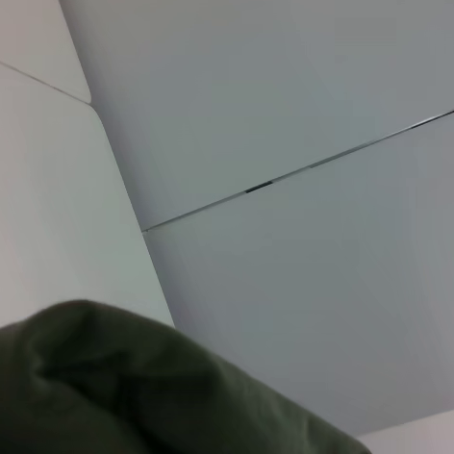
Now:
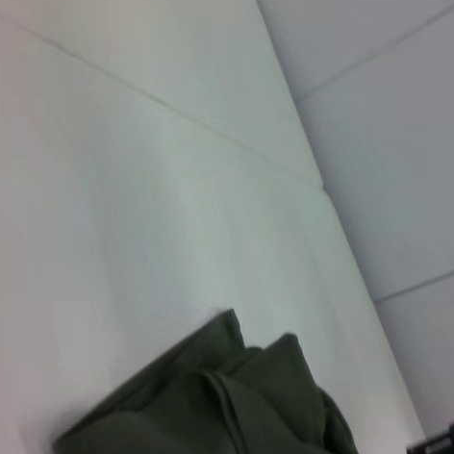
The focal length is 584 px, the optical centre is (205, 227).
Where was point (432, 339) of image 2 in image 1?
[201, 267]
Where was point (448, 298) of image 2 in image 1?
[218, 226]
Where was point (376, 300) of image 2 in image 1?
[147, 227]
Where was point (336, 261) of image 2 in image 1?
[102, 188]
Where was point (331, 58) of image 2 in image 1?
out of view
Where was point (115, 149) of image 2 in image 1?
out of view
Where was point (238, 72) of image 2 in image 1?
out of view
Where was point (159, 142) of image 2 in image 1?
out of view
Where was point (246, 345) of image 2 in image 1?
out of view
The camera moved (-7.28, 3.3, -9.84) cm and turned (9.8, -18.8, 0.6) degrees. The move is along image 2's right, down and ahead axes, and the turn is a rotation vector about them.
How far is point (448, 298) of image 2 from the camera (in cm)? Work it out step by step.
Match in image 1: (218, 226)
Lens distortion: small
With the camera's turn undone = (218, 226) rotated by (-9.8, 18.8, -0.6) degrees = (421, 330)
Parallax in y = 330 - 298 = 32 px
Pixels from centre = 330 - 227 = 103 px
Depth = (focal length * move down - pixels from centre * move ahead) / parallax = (584 * 3.3 - 103 * (-9.84)) / 32 = (1927.2 - (-1013.52)) / 32 = 2940.72 / 32 = 91.9 cm
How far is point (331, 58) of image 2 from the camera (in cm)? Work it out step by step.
Match in image 1: out of view, so can't triangulate
Depth ≈ 105.0 cm
